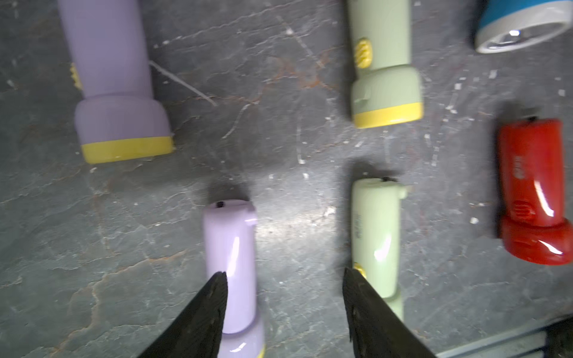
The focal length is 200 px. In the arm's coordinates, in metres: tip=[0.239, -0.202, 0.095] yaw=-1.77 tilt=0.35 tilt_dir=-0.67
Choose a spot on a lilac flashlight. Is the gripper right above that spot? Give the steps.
Lilac flashlight: at (231, 263)
Spot straight below the gripper: (270, 216)
Error right in the picture: about -0.032 m
Error up in the picture: about -0.019 m
Picture right, in the arm's axes = (cos(yaw), sin(yaw)) = (cos(-1.77), sin(-1.77)) = (-0.198, -0.980)
Picture up, in the arm's axes = (-sin(yaw), cos(yaw)) = (0.980, -0.198)
Move = error right * picture right + error up * picture up = -0.032 * (-0.198, -0.980) + (-0.019) * (0.980, -0.198) = (-0.012, 0.035) m
Goal = tip + move = (0.239, -0.202) + (-0.012, 0.035) = (0.227, -0.167) m
Distance to move = sqrt((-0.012)^2 + 0.035^2) = 0.037 m
Lined up (within 0.02 m)? 0.037 >= 0.02, so no
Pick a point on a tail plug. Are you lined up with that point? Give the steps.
Tail plug: at (231, 208)
Spot straight below the gripper: (270, 216)
Error right in the picture: about -0.030 m
Error up in the picture: about 0.018 m
Picture right, in the arm's axes = (cos(yaw), sin(yaw)) = (cos(-1.77), sin(-1.77)) = (-0.198, -0.980)
Picture up, in the arm's axes = (-sin(yaw), cos(yaw)) = (0.980, -0.198)
Move = error right * picture right + error up * picture up = -0.030 * (-0.198, -0.980) + 0.018 * (0.980, -0.198) = (0.024, 0.026) m
Goal = tip + move = (0.239, -0.202) + (0.024, 0.026) = (0.263, -0.176) m
Distance to move = sqrt(0.024^2 + 0.026^2) = 0.035 m
Lined up (within 0.02 m)? 0.035 >= 0.02, so no
